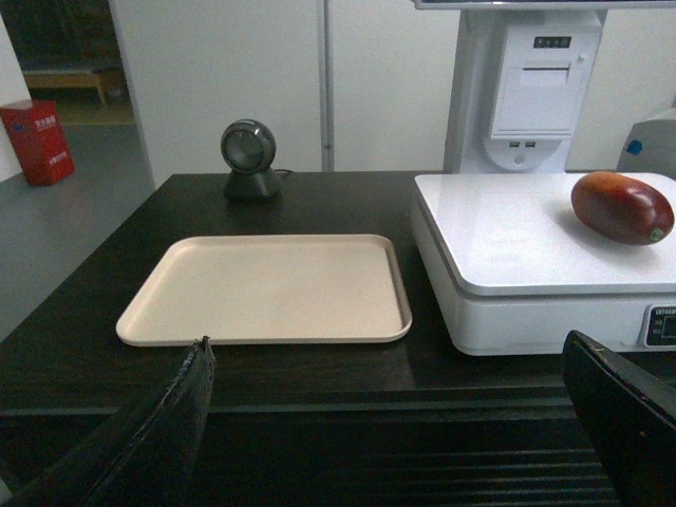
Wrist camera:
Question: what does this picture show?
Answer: a dark table with an empty cream tray, a small round device on a stand, and a white scale-like machine with a reddish-brown fruit on top, seen between two dark gripper fingers.

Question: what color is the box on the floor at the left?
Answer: red

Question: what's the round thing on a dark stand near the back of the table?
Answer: it looks like a small round device, maybe a webcam or a little fan, on a dark base.

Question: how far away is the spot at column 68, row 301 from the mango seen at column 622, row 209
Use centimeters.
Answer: approx. 58.9 centimeters

